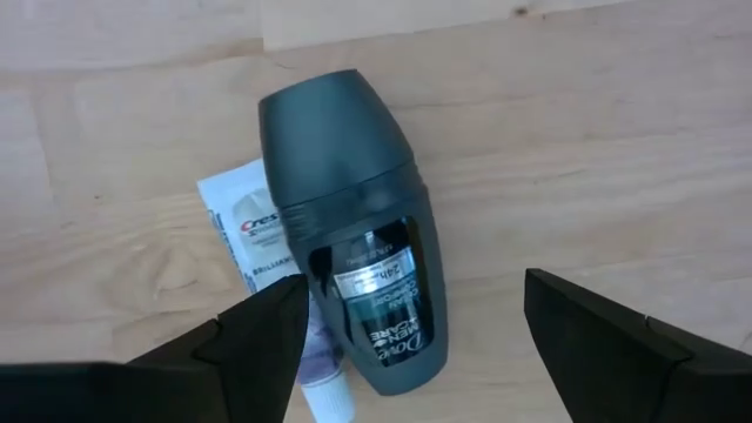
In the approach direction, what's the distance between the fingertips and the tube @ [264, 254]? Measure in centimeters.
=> Approximately 3.0 centimeters.
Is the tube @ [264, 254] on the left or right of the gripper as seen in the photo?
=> Confirmed: left.
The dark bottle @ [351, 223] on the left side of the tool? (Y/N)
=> Y
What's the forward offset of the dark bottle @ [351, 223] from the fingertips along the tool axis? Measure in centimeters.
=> I'd say 0.7 centimeters.
